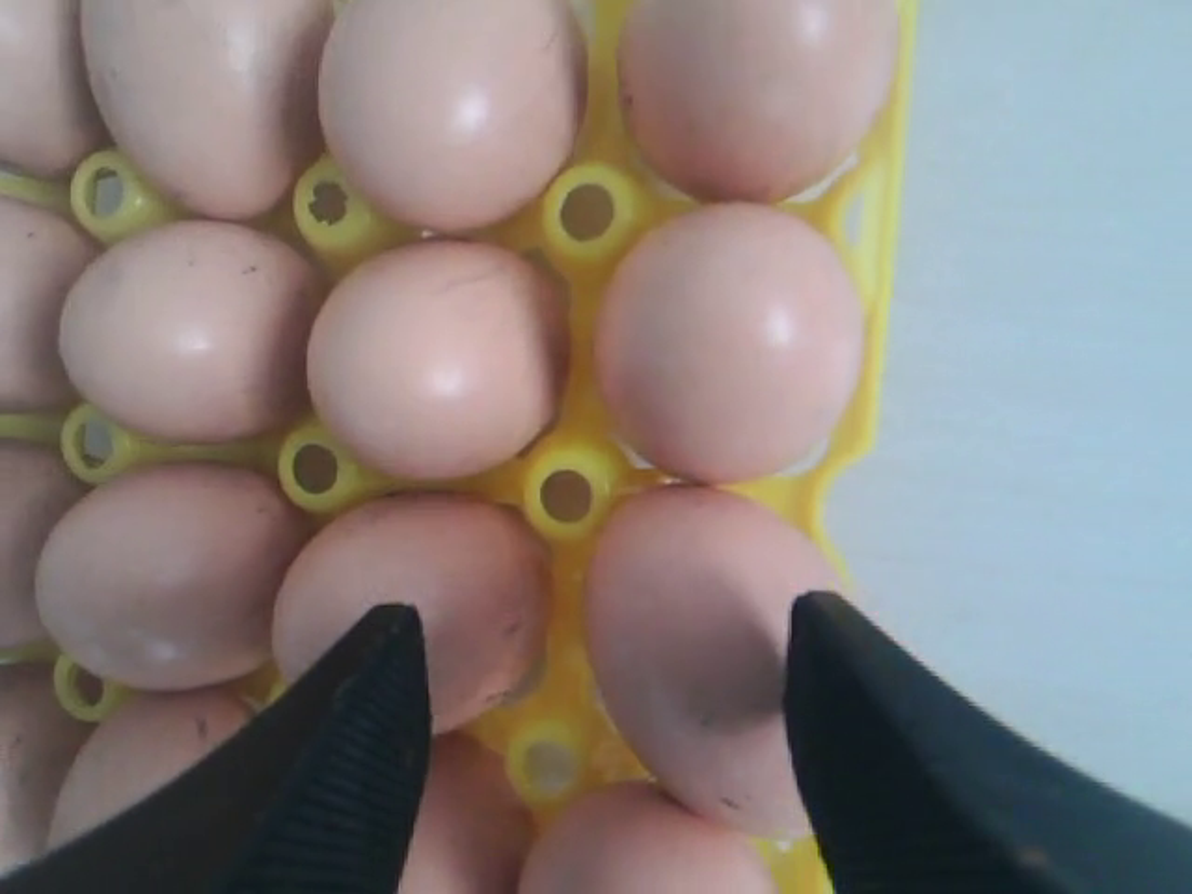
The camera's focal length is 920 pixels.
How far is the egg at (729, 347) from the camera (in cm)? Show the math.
Actual span ~ 4.3 cm
Edge pixels: (729, 205), (729, 481)
Apparent span = 481 - 205 = 276 px
Distance = focal length * actual span / apparent span = 920 * 4.3 / 276 = 14.3 cm
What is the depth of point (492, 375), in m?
0.15
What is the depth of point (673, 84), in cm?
13.8
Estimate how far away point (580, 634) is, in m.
0.17
